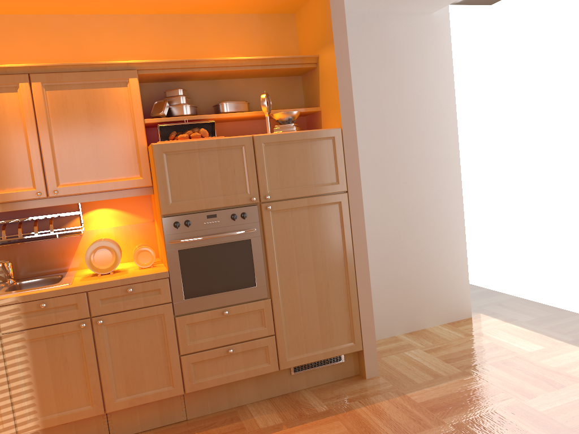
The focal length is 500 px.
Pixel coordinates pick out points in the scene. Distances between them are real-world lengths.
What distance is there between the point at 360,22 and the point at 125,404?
316 centimetres

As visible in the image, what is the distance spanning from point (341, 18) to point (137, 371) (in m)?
2.49

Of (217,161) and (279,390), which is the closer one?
(217,161)

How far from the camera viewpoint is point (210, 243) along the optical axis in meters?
3.00

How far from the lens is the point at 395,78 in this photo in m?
4.02

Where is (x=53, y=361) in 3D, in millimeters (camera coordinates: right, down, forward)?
(-1292, 793, 2751)

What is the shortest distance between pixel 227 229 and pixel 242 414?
115 centimetres

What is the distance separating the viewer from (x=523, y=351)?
357cm

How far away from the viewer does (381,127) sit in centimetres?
400

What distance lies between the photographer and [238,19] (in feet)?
11.7

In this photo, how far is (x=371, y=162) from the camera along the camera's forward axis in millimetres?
3993

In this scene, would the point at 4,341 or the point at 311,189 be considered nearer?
the point at 4,341

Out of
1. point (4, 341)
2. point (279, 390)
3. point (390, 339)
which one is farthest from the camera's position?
point (390, 339)

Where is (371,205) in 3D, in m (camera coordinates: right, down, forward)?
(0.66, -0.09, 4.02)

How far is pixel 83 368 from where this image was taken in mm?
2804

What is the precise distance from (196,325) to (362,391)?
115 cm

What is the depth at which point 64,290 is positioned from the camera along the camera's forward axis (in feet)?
8.99

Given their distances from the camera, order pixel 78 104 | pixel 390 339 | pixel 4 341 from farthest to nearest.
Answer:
pixel 390 339, pixel 78 104, pixel 4 341

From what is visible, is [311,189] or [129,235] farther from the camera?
[129,235]

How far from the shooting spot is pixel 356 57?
3.90 m

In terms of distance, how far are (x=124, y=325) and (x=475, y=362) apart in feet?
7.72

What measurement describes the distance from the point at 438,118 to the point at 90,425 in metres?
3.39

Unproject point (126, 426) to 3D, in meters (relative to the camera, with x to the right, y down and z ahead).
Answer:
(-0.97, 1.25, 2.98)
